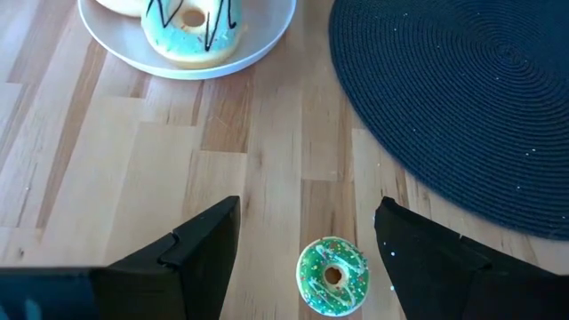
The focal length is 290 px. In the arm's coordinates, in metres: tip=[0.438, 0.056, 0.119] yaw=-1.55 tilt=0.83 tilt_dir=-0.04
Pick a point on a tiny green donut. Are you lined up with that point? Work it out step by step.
Tiny green donut: pixel (333, 276)
Going straight down, the gripper lands at: (291, 259)
Gap right in the image: about 0.028 m
Gap up in the image: about -0.013 m
Image right, in the arm's axes = (cos(yaw), sin(yaw)) = (cos(-1.55), sin(-1.55)) = (0.021, -1.000)
Image up, in the arm's axes = (-sin(yaw), cos(yaw)) = (1.000, 0.021)
Move = gap right * image right + gap up * image up = 0.028 * (0.021, -1.000) + (-0.013) * (1.000, 0.021) = (-0.012, -0.028) m
Target = tip + move = (0.438, 0.056) + (-0.012, -0.028) = (0.426, 0.028) m
Distance to move = sqrt((-0.012)^2 + (-0.028)^2) = 0.030 m
Lined up (within 0.02 m)? 0.030 >= 0.02, so no
